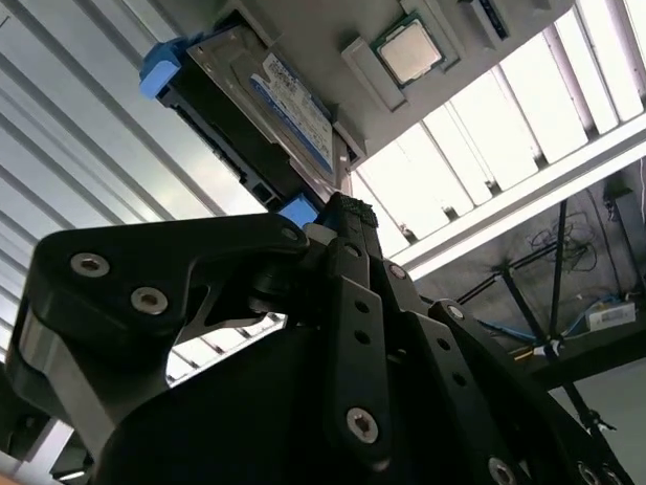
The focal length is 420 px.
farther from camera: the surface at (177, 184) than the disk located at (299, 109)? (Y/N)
Y

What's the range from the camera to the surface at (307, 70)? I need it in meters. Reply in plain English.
Relative to the camera, the surface at (307, 70) sits at a depth of 0.286 meters.

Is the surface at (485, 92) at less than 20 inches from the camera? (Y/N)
Y

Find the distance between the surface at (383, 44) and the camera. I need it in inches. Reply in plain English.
The surface at (383, 44) has a depth from the camera of 10.7 inches.

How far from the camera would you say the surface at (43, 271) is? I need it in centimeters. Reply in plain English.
Along the camera's viewing axis, the surface at (43, 271) is 6.8 centimeters out.

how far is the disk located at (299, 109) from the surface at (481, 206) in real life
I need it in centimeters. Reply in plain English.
Going straight from the surface at (481, 206) to the disk located at (299, 109) covers 19.4 centimeters.

